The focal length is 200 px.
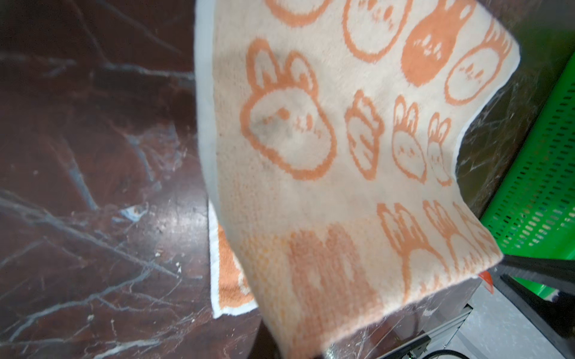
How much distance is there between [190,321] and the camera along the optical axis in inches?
6.73

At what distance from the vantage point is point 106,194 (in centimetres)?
11.0

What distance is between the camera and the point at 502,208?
1.010 feet

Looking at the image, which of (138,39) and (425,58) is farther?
(425,58)

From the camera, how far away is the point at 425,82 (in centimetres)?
16.5

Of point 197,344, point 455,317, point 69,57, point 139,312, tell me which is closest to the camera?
point 69,57

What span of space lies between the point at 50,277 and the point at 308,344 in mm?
152

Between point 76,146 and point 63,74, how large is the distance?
0.030m

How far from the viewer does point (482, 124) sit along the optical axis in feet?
0.765

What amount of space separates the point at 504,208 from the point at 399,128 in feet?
0.954

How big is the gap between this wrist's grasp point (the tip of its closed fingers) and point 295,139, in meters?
0.073

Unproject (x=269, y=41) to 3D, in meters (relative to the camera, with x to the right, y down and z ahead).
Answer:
(-0.009, -0.069, 0.108)

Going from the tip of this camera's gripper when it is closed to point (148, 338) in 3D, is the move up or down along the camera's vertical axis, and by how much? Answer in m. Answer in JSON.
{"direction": "down", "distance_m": 0.068}

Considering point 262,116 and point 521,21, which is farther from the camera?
point 521,21

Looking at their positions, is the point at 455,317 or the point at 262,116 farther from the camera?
the point at 455,317

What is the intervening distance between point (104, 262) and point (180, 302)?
62 millimetres

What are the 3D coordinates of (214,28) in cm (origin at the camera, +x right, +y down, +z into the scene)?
(-3.5, -6.9, 9.9)

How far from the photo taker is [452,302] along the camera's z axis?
0.485 m

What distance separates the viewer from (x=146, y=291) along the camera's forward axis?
0.470ft

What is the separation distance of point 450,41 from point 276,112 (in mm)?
156

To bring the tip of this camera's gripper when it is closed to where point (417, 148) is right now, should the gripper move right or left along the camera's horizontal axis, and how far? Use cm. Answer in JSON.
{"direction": "right", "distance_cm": 11.6}

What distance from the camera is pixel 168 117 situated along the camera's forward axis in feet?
0.353

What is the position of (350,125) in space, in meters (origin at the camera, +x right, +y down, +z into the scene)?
(0.043, -0.034, 0.136)

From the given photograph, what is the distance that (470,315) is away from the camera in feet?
2.017

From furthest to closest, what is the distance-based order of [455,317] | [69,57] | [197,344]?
[455,317], [197,344], [69,57]

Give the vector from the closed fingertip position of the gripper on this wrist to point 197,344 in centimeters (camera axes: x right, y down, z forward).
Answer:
(-8.1, 9.2, 9.2)

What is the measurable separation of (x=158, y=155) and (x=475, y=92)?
27.5cm
